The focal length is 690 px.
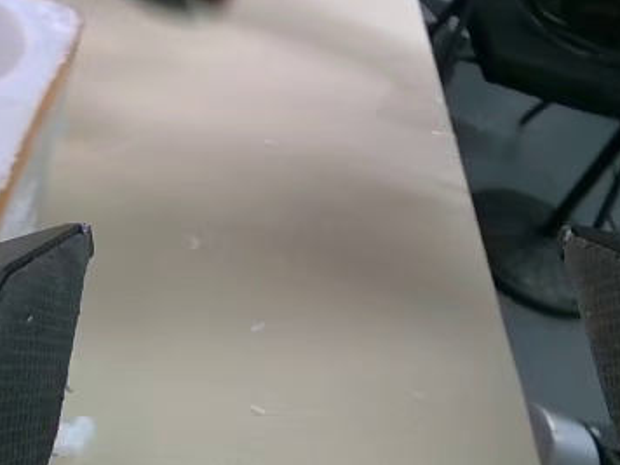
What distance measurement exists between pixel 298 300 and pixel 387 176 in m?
0.13

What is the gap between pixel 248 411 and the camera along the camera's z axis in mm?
287

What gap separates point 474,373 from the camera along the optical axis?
0.35 m

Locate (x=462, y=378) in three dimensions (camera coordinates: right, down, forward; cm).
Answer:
(7.3, 7.1, 34.1)

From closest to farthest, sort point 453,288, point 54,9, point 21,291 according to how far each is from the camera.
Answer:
point 21,291 < point 54,9 < point 453,288

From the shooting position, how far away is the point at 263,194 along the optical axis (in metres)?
0.39

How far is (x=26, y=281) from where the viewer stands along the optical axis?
7.7 centimetres

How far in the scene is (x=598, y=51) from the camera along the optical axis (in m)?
0.44

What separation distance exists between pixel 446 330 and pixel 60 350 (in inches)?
11.54

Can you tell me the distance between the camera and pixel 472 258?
1.340 feet

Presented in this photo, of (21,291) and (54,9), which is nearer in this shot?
(21,291)

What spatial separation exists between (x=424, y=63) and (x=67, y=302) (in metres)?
0.52

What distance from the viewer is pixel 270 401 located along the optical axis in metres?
0.29

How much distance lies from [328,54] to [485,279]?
0.22m

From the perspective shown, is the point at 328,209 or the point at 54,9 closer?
the point at 54,9

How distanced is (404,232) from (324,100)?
0.12m

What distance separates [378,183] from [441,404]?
0.497 feet

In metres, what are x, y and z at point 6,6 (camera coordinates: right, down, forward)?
(-0.123, -0.092, 0.264)

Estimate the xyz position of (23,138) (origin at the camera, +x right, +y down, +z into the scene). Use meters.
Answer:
(-0.099, -0.033, 0.230)

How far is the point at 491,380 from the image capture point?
347 mm

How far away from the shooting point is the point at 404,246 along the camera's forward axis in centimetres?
39.6

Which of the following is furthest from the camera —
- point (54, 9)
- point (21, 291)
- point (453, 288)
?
point (453, 288)
